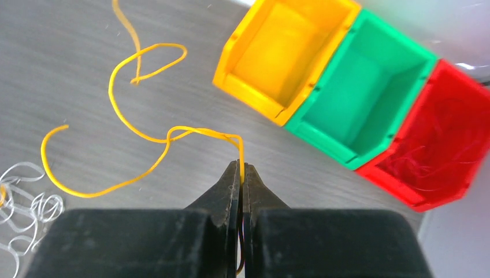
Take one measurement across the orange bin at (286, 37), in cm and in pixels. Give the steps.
Real size ≈ 11.9 cm
Edges: (244, 18), (324, 68)
Apparent size = sqrt((324 - 244)^2 + (68 - 18)^2) = 94 px
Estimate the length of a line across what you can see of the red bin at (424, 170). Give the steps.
Real size ≈ 11.9 cm
Edges: (405, 118), (476, 172)
Apparent size = sqrt((476 - 405)^2 + (172 - 118)^2) = 89 px
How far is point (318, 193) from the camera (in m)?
0.392
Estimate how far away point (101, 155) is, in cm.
37.7
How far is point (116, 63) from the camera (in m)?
0.380
